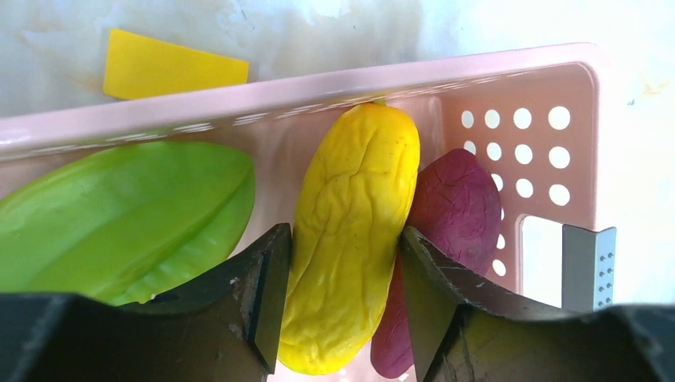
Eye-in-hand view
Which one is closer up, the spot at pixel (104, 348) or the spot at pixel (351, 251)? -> The spot at pixel (104, 348).
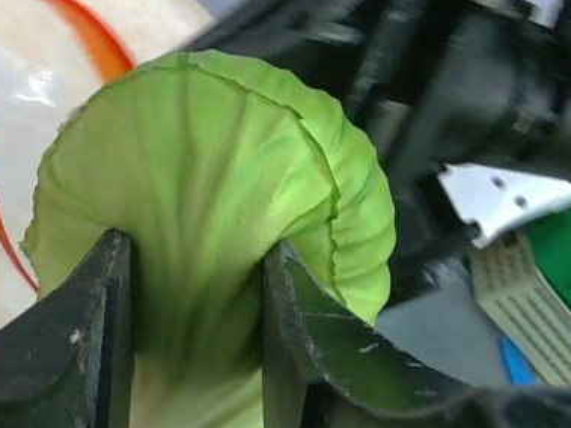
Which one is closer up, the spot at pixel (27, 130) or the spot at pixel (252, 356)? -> The spot at pixel (252, 356).
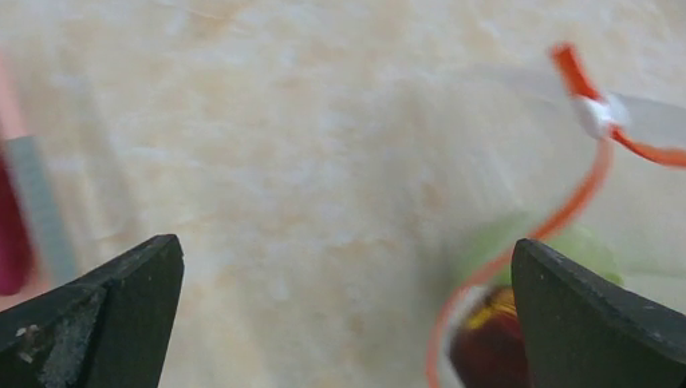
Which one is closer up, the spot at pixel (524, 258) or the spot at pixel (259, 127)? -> The spot at pixel (524, 258).
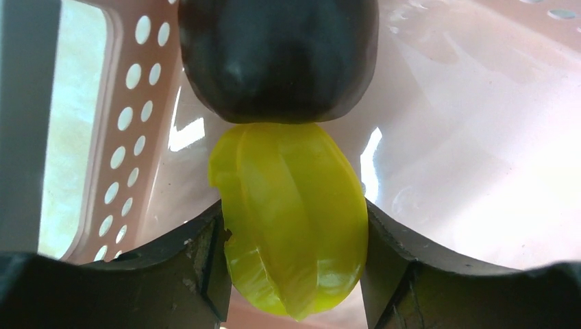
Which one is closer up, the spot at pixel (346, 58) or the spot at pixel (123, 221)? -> The spot at pixel (346, 58).
